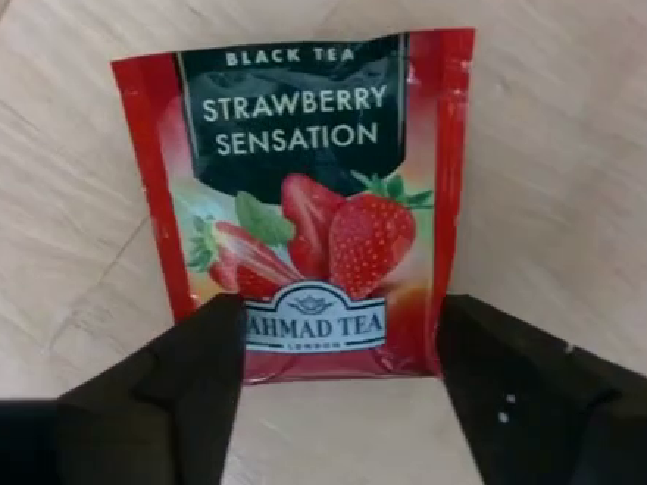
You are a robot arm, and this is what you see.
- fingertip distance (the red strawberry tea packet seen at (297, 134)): 45 millimeters
